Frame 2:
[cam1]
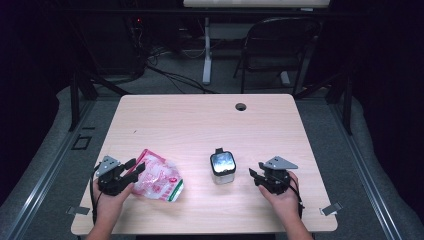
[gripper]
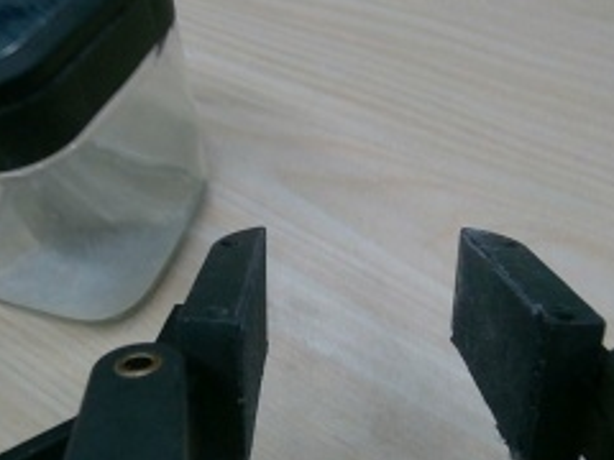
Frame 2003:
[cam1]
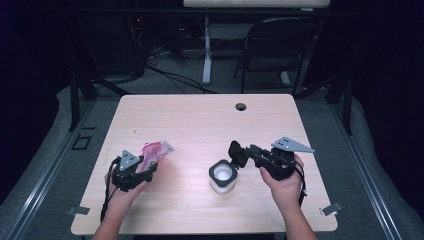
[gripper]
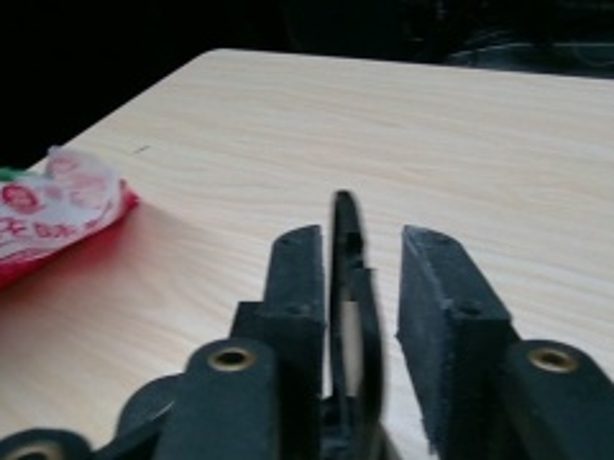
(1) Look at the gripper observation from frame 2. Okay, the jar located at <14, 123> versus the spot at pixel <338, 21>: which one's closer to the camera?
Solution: the jar located at <14, 123>
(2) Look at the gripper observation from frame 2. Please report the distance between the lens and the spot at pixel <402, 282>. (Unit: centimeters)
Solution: 17.3 cm
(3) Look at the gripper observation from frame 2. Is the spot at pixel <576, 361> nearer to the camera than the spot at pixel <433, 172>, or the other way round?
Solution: the spot at pixel <576, 361>
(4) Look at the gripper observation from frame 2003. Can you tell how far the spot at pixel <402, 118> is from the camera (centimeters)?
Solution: 49.3 cm
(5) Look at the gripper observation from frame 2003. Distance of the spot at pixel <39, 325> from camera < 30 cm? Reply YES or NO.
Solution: NO
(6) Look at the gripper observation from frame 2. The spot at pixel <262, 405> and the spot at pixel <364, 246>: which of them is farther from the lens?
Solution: the spot at pixel <364, 246>
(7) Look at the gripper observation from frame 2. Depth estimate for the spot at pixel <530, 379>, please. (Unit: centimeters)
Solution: 7.3 cm
